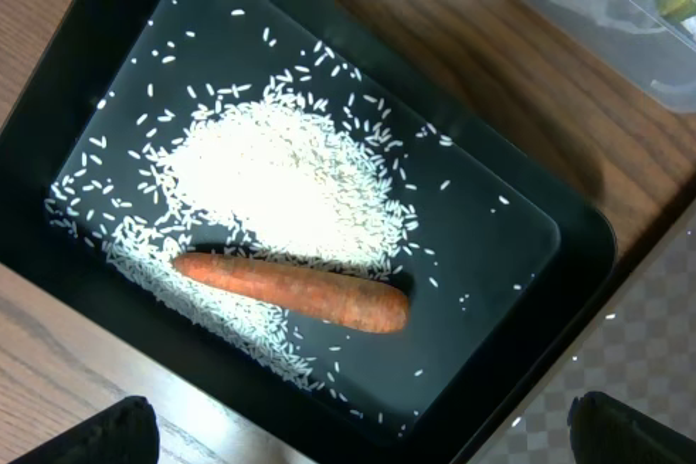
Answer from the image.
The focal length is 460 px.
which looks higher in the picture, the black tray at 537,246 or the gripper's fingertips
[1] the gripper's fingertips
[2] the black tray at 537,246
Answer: 2
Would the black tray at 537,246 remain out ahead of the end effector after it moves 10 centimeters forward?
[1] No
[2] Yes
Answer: 2
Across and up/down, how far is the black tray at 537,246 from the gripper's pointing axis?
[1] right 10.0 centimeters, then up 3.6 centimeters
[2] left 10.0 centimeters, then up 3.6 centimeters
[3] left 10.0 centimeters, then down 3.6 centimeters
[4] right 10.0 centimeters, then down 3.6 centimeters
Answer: 4
